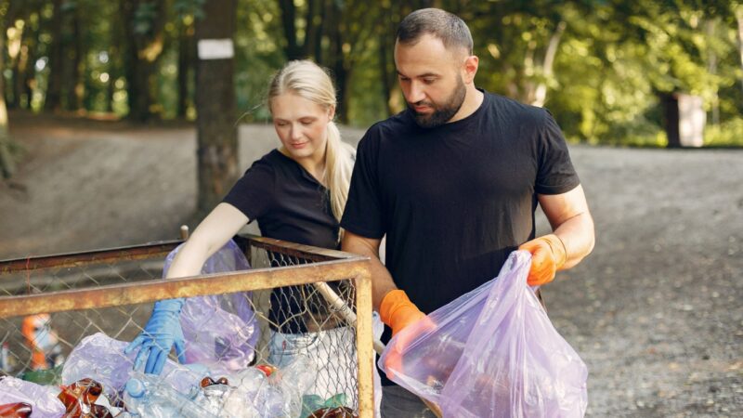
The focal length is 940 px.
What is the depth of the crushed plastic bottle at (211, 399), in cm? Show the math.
Endpoints: (223, 376), (211, 413)
Actual size ≈ 9.8 cm
Apparent size = √((223 − 211)² + (413 − 376)²) = 39 px
Distance from the camera = focal length × actual size / apparent size = 940 × 9.8 / 39 = 236.2 cm
